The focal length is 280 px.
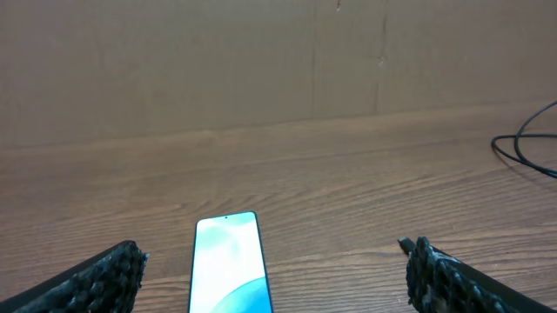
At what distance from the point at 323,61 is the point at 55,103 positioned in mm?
543

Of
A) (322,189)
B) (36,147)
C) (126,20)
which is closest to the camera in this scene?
(322,189)

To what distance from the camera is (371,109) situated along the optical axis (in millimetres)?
650

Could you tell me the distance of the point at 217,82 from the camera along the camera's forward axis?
1.891ft

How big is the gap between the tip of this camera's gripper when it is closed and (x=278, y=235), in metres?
0.248

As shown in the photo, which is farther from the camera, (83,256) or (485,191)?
(485,191)

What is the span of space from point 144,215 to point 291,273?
0.717ft

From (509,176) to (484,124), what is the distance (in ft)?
0.655

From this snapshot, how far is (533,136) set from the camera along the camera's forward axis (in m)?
0.521

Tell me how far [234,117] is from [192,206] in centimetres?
27.2

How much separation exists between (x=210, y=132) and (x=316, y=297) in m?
0.430

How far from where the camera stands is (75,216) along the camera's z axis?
384 millimetres

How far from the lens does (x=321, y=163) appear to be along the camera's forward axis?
47.4 centimetres

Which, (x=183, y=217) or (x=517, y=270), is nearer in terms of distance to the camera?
(x=517, y=270)

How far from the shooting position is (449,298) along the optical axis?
0.254 ft

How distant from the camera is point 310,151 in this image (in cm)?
51.2

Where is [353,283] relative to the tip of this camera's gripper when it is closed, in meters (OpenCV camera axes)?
(0.074, 0.090, 0.180)

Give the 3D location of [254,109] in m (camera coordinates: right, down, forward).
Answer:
(-0.053, -0.102, 0.614)

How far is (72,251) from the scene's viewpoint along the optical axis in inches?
12.94

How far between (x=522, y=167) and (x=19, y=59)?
0.878 metres

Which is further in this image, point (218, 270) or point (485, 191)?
point (485, 191)

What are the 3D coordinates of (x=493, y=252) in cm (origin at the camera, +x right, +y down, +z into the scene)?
(22.9, 10.2, 29.9)

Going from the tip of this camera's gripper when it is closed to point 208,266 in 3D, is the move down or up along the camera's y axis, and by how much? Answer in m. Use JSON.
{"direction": "down", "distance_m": 0.080}

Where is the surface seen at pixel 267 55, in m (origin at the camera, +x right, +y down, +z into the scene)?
(-0.023, -0.204, 0.565)

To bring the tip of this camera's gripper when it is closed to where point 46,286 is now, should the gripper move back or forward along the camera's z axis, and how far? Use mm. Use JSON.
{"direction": "back", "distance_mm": 32}

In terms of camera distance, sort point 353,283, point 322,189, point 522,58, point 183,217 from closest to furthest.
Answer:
point 353,283, point 183,217, point 322,189, point 522,58

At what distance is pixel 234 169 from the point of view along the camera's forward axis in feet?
1.543
